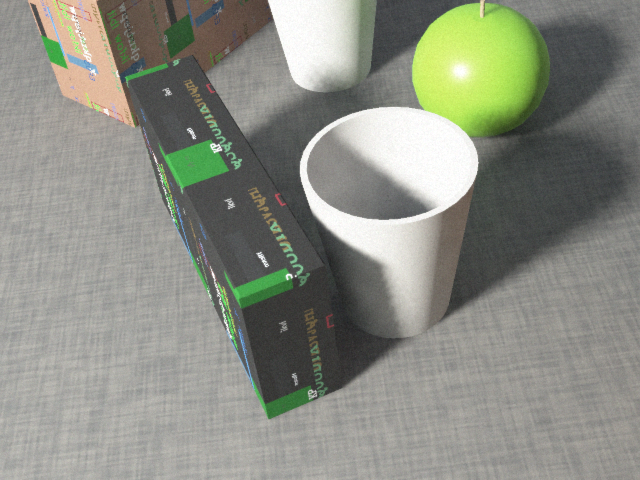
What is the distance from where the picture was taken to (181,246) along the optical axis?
19.90 inches

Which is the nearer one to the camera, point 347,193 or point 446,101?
point 347,193

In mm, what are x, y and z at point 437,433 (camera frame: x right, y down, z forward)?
(53, 87, 408)

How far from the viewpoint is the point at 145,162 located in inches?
22.02

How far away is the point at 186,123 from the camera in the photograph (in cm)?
43.9

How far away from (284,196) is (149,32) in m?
0.137

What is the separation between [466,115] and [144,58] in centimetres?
20.4

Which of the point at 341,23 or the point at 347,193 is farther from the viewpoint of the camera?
the point at 341,23

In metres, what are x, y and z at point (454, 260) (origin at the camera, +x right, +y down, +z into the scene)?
(0.062, 0.009, 0.421)

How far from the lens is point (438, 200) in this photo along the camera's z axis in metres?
0.444

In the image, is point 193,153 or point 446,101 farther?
point 446,101

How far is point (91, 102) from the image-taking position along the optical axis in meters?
0.597

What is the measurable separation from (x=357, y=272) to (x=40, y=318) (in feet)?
0.589

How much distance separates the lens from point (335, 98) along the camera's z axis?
0.586m

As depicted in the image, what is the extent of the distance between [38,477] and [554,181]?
31.1 cm

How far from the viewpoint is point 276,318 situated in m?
0.376

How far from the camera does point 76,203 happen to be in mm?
539
